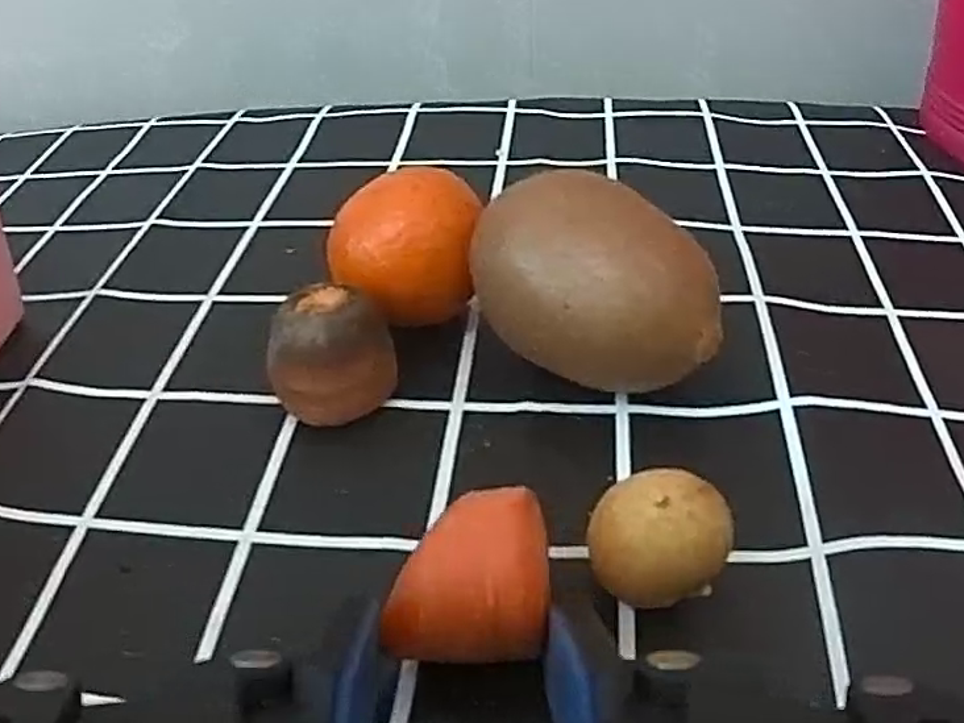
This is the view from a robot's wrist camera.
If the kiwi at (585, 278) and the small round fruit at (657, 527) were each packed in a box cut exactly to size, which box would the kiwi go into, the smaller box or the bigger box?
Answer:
the bigger box
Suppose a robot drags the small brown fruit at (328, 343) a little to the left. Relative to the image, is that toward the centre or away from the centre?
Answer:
away from the centre
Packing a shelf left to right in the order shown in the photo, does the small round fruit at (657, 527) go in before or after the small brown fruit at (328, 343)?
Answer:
after
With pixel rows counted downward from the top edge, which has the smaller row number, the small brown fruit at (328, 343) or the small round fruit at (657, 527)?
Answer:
the small brown fruit
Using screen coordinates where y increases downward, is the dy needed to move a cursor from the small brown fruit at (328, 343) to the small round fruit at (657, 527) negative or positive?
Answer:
positive
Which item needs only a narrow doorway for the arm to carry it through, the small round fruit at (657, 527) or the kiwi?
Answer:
the small round fruit
